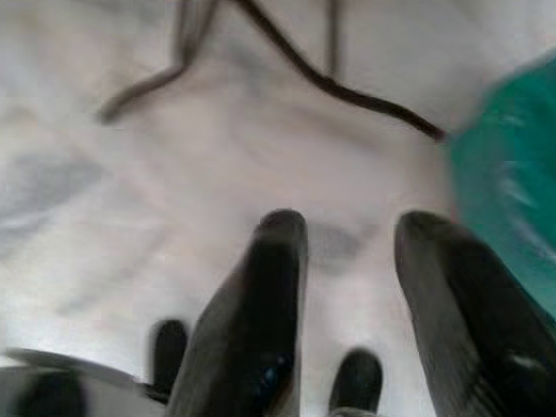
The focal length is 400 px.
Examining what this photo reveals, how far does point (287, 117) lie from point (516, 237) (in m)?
0.502

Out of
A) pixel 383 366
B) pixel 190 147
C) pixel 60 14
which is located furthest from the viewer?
pixel 60 14

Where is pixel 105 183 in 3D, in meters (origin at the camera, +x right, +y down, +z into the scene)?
(-0.332, -0.049, 0.780)

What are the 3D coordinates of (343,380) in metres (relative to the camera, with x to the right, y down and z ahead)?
(0.099, 0.263, 0.611)

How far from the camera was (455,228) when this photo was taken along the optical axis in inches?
3.11

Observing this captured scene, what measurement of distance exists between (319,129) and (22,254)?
0.599m

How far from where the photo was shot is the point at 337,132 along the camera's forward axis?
781mm

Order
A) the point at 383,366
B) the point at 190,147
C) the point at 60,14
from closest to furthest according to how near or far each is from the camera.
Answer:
1. the point at 383,366
2. the point at 190,147
3. the point at 60,14

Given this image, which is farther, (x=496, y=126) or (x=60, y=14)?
(x=60, y=14)

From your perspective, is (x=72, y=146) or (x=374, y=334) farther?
(x=72, y=146)

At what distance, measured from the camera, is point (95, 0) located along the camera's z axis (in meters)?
0.880

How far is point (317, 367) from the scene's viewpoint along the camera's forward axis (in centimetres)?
63.7

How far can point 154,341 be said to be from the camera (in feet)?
2.189

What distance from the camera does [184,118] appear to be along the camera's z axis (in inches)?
31.72

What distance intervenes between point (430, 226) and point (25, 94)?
0.986 metres

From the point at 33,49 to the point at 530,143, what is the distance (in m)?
0.958

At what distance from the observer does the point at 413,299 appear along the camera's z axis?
0.089 m

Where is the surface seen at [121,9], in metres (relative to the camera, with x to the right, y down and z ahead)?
(-0.339, -0.432, 0.868)

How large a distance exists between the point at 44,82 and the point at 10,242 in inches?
13.50

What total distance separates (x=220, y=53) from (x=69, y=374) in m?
0.678

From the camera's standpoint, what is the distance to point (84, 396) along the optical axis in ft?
1.063

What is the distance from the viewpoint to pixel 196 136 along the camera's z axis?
31.29 inches

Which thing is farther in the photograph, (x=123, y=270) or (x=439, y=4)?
(x=439, y=4)
